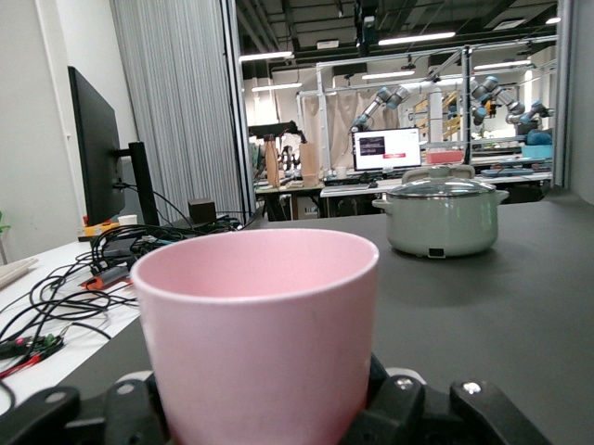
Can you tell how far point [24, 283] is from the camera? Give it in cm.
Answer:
89.9cm
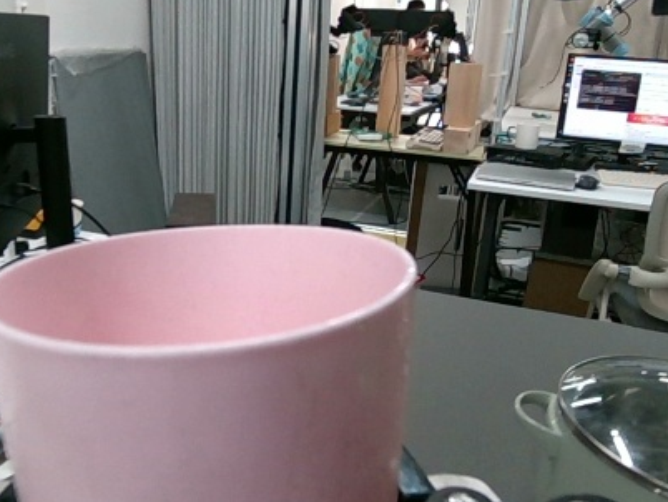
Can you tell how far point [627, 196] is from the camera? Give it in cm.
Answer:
208.1cm
